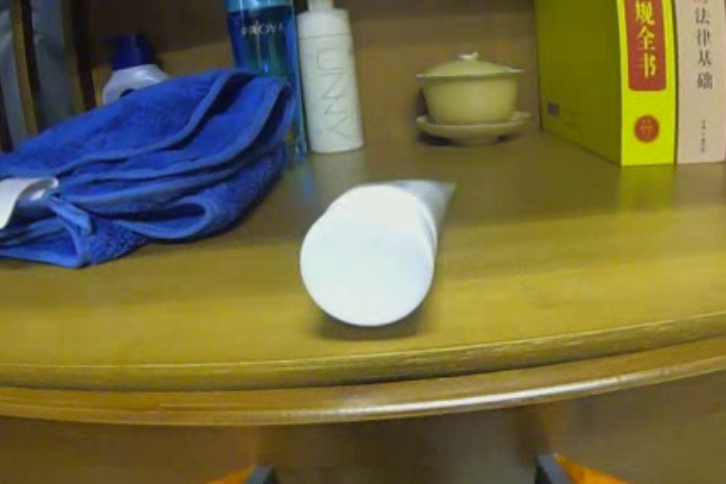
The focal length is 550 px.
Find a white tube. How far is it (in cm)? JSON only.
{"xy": [369, 239], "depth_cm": 14.8}
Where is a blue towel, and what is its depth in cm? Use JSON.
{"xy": [144, 171], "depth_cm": 22.6}
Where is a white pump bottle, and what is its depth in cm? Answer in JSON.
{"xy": [325, 22], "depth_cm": 37.9}
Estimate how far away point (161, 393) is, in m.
0.147
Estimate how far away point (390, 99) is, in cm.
44.3
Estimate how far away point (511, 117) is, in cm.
40.2
